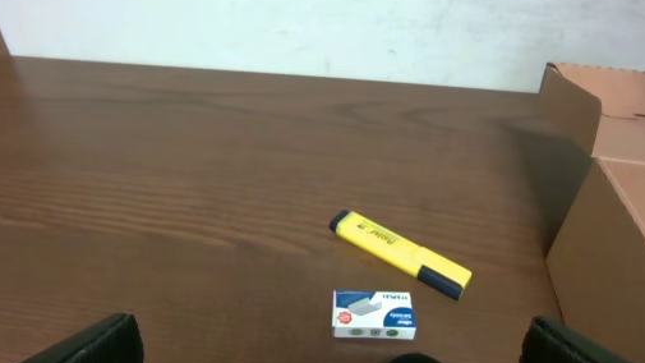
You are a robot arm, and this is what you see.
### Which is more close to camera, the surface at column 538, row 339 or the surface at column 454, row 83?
surface at column 538, row 339

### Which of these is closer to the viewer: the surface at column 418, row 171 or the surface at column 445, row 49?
surface at column 418, row 171

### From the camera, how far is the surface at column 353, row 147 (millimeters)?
460

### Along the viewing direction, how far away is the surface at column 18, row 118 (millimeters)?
494

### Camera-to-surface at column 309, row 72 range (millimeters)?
615

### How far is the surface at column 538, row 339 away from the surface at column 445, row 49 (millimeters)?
545

